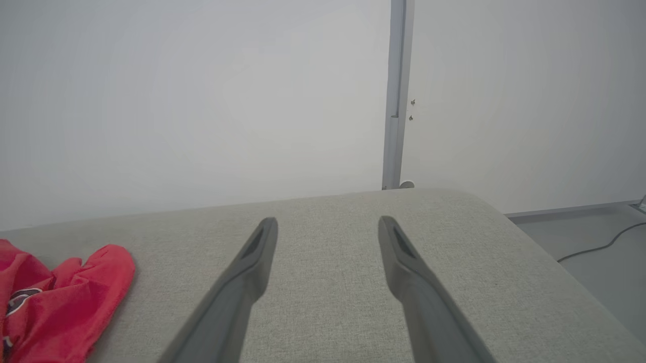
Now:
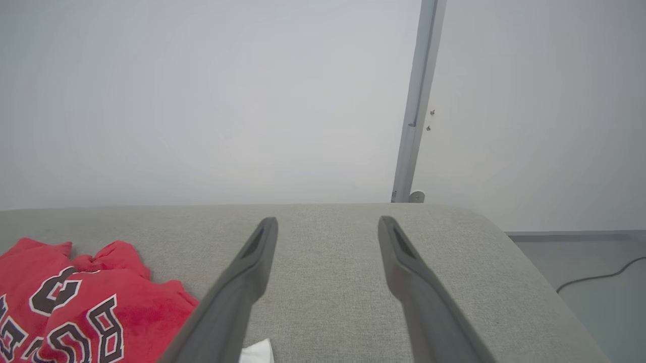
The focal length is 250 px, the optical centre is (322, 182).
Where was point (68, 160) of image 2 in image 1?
[55, 176]
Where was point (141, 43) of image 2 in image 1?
[123, 52]
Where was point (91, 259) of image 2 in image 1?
[81, 262]
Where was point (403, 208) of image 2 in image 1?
[396, 194]
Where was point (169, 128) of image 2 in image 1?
[156, 136]
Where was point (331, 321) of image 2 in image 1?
[330, 296]
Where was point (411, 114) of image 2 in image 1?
[393, 105]
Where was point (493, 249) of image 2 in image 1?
[483, 220]
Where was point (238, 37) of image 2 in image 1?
[219, 40]
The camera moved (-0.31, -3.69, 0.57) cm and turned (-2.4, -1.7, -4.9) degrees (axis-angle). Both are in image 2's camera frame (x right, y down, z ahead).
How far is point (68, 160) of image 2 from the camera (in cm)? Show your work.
In image 1: (55, 176)
Lens distortion: too large to triangulate
Estimated depth ~ 57.2 cm
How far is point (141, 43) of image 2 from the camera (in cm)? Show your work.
In image 1: (123, 52)
Lens distortion: too large to triangulate
Estimated depth ~ 45.1 cm
